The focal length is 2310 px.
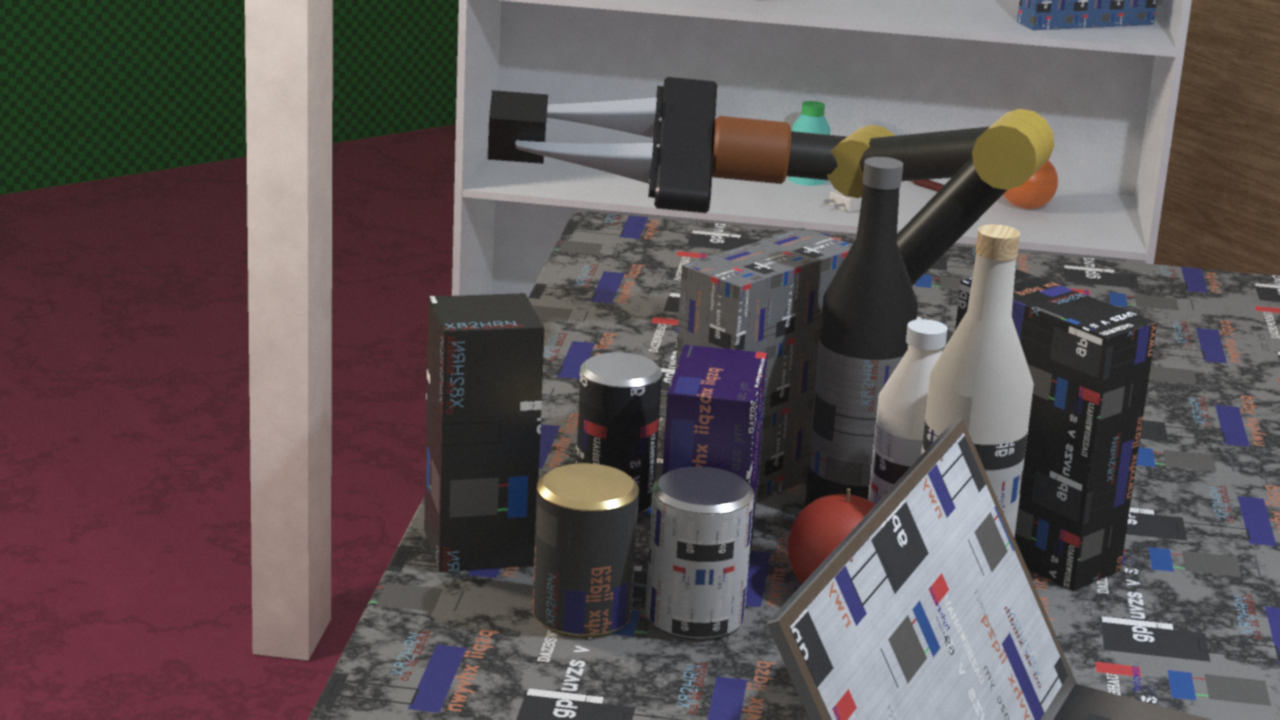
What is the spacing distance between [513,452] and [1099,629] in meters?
0.463

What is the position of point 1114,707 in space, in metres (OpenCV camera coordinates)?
(0.332, 0.243, 1.616)

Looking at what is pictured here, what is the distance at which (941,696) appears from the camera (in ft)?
4.817

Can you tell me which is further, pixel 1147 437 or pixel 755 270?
pixel 1147 437

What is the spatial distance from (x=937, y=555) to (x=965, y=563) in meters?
0.039

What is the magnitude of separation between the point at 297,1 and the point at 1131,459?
1541mm

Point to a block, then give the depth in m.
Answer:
[516, 125], 2.054 m

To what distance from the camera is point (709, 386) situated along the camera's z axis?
5.669ft

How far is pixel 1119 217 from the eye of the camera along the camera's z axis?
9.702 ft

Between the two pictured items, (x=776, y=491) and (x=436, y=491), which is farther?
(x=776, y=491)

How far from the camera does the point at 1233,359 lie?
2.282m

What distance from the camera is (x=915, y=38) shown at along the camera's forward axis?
118.41 inches

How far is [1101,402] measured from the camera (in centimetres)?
174.2

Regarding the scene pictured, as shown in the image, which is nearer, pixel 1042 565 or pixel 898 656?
pixel 898 656

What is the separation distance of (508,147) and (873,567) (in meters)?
0.756

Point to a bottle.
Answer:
(860,340)

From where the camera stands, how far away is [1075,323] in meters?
1.745

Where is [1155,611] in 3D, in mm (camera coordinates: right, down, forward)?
(397, 194, 1778)

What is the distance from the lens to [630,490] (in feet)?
5.489
